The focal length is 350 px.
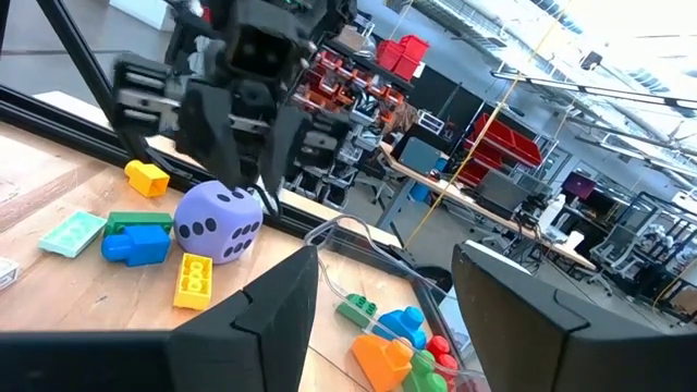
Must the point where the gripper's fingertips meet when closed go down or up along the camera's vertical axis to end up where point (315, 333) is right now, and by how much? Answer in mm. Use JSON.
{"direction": "down", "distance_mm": 145}

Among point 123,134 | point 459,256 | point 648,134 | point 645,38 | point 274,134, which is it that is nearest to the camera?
point 459,256

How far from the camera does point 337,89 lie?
2.119 meters

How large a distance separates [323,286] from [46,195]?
360mm

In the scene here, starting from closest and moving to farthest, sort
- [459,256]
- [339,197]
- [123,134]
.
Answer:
[459,256] → [123,134] → [339,197]

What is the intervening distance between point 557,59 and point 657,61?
1052 mm

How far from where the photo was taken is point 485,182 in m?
2.567

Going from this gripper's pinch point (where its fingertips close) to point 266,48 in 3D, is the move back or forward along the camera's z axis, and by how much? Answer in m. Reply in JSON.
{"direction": "forward", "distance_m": 0.159}

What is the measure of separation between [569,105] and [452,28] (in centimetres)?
203.0

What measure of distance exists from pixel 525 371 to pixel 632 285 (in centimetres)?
659.8

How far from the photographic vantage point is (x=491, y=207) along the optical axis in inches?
98.84

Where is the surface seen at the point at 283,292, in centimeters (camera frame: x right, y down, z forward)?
(-1.4, 1.9, 7.2)

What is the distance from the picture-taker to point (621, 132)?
16.164 ft

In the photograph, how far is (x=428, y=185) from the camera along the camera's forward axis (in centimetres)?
225.0

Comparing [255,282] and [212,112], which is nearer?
[255,282]

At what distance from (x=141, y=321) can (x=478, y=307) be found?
339mm

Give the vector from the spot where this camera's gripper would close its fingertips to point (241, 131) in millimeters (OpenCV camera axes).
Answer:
(-99, -72, 175)

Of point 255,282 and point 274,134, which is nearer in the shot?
point 255,282

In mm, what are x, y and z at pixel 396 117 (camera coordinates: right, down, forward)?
(319, -551, 2400)

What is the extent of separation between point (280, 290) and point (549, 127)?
5.914 meters

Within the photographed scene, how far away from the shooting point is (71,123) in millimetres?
535

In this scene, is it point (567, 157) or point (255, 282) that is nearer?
point (255, 282)

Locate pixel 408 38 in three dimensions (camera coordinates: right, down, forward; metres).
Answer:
(0.356, -0.968, 2.124)

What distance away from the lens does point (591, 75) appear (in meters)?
4.529

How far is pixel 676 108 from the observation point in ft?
13.883

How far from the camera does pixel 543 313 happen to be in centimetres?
6.3

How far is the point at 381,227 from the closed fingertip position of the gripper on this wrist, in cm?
262.5
